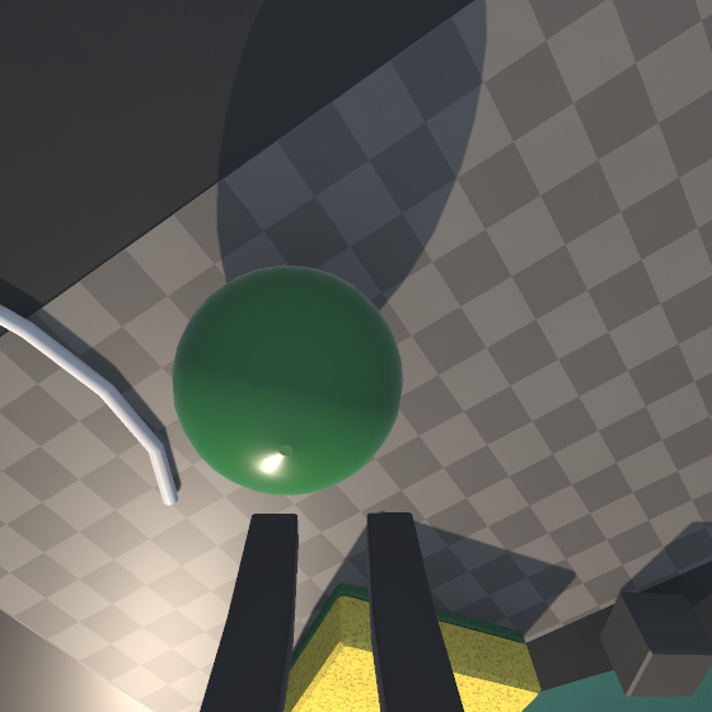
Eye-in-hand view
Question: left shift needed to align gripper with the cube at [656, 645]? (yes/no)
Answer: No.

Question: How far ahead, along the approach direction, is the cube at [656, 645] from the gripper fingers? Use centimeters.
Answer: 5.4 cm.

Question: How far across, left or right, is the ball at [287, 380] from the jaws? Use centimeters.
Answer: 1.0 cm left.

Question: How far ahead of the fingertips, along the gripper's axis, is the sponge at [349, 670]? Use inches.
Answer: 1.8 in.

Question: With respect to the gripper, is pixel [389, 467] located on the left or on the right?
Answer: Right.

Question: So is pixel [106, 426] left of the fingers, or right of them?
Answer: Left.

